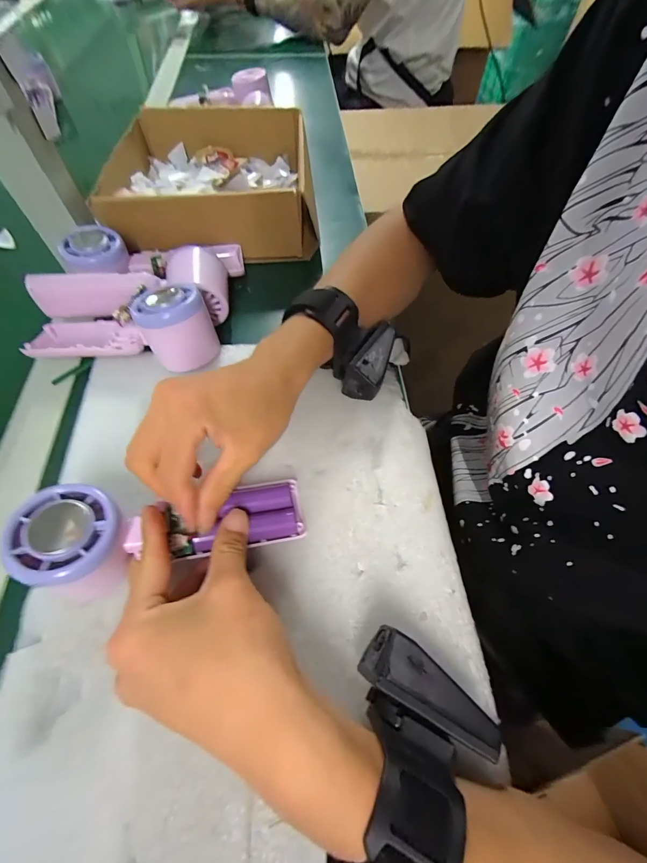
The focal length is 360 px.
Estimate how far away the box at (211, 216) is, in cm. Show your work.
Endpoints: (88, 201), (315, 203)
Real size ≈ 26.9 cm
Apparent size = √((315 − 88)² + (203 − 201)²) = 227 px
Distance from the camera = focal length × real size / apparent size = 360 × 26.9 / 227 = 42.7 cm
